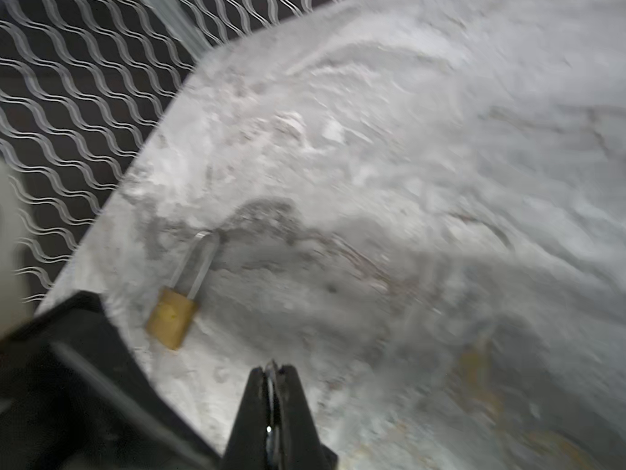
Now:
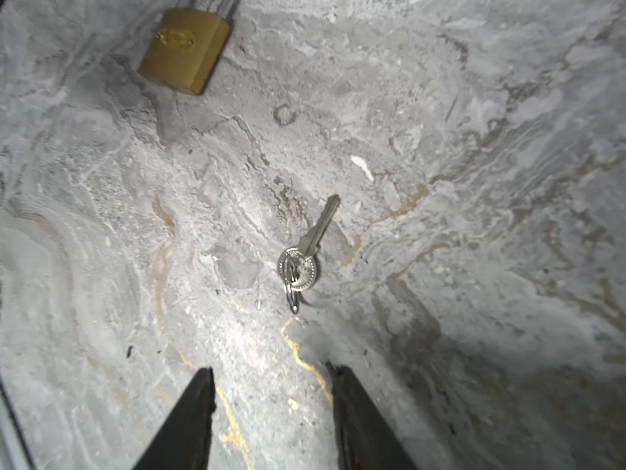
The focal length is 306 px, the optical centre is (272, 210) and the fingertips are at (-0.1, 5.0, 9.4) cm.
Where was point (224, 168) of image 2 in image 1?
[184, 410]
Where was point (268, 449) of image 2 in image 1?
out of view
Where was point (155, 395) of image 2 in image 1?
out of view
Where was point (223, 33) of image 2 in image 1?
[191, 309]
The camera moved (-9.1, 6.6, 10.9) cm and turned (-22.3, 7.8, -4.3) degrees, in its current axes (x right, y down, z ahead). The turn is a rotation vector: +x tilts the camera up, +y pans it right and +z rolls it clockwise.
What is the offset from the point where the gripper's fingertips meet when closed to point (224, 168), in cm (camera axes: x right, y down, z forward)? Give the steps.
Same point in image 1: (184, 410)
Lens distortion: small, but non-square pixels can throw off triangulation
Estimated depth ≈ 17.3 cm
Right of the camera ≈ -2.7 cm
Down from the camera ≈ -2.2 cm
From the fingertips = (right, down, depth) - fingertips = (-2.7, -2.2, 17.3) - (-0.1, 5.0, 9.4) = (-2.6, -7.2, 7.9) cm
Between the fingers? no
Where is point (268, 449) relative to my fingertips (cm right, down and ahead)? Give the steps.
Same point in image 1: out of view, so can't triangulate
Estimated depth ≈ 12.9 cm
Right of the camera ≈ -0.1 cm
Down from the camera ≈ 9.5 cm
From the fingertips = (right, down, depth) - fingertips = (-0.1, 9.5, 12.9) - (-0.1, 5.0, 9.4) = (0.0, 4.5, 3.5) cm
Between the fingers? no
